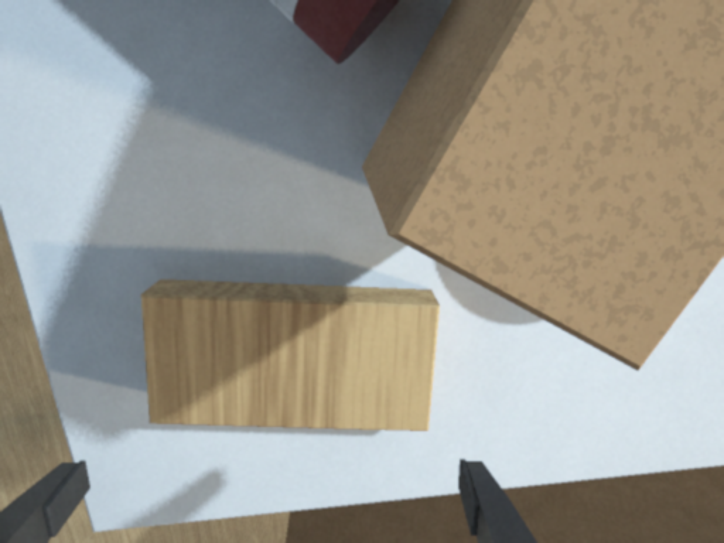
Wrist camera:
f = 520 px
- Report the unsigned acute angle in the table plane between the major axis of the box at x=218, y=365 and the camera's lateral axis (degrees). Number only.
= 3
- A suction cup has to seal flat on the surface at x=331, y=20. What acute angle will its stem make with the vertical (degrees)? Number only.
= 53
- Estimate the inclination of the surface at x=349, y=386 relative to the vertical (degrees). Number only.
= 90
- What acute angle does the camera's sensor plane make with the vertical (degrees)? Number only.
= 75
